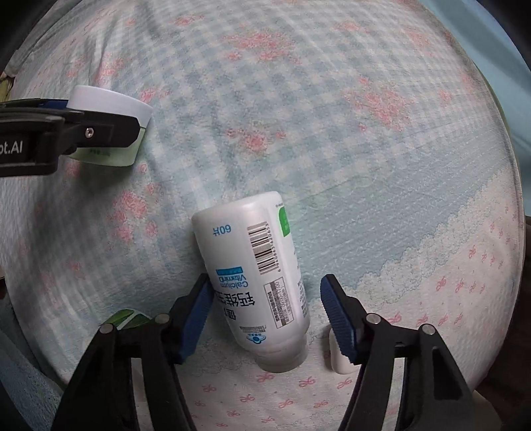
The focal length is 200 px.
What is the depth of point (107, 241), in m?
0.132
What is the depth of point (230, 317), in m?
0.096
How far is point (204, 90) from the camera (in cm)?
11.8
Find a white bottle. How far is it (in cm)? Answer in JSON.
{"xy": [244, 237], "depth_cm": 8.5}
